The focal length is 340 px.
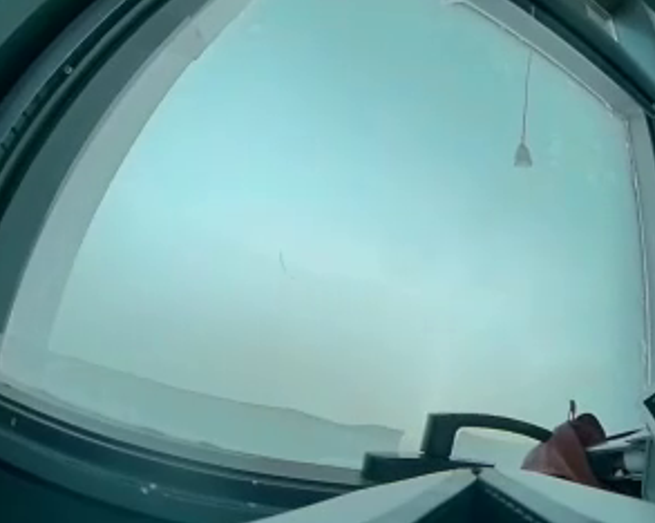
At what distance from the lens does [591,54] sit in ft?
1.505

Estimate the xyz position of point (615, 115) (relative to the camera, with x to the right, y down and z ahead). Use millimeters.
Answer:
(579, -353, 531)

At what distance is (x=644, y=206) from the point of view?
0.437 meters

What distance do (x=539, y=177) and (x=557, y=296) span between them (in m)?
0.179

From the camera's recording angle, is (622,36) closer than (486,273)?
No

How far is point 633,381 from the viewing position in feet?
1.074

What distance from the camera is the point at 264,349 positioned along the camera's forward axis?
0.941 ft

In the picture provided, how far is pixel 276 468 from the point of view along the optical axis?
234 millimetres

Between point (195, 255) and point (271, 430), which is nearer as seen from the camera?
point (271, 430)

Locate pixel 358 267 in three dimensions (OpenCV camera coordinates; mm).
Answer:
(29, 5, 324)

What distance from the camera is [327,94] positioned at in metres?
0.388

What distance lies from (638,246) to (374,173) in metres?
0.477

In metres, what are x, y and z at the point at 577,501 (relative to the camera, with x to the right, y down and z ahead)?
(0.059, 0.062, 0.056)

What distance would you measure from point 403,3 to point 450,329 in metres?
0.511

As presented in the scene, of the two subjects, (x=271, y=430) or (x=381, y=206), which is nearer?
(x=271, y=430)

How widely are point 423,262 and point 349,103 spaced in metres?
0.204

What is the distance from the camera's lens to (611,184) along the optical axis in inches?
17.74

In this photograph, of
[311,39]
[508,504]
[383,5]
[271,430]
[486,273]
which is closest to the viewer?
[508,504]

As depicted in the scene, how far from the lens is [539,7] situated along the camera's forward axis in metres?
0.447

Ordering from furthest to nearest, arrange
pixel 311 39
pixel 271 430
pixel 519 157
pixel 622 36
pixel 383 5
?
pixel 622 36
pixel 383 5
pixel 311 39
pixel 519 157
pixel 271 430

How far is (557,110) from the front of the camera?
1.573 ft

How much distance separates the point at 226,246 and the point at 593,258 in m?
0.467

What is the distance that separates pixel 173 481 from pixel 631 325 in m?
0.576
